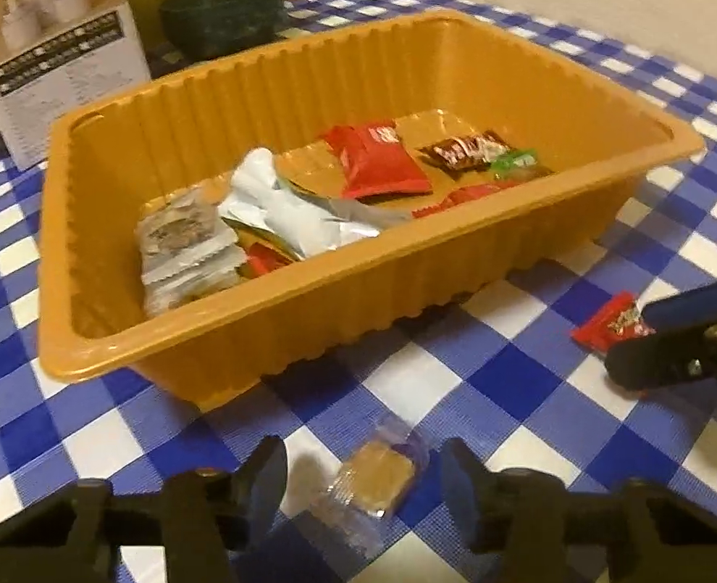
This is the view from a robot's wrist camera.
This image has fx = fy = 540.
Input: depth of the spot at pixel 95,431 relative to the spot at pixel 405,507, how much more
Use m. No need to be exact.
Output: 0.03 m
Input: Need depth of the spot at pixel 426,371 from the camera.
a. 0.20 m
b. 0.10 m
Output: a. 0.20 m
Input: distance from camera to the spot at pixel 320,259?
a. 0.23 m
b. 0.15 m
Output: b. 0.15 m
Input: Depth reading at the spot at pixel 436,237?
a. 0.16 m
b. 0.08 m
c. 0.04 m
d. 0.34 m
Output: a. 0.16 m
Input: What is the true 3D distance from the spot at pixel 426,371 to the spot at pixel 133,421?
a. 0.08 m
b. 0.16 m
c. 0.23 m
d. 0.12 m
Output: d. 0.12 m
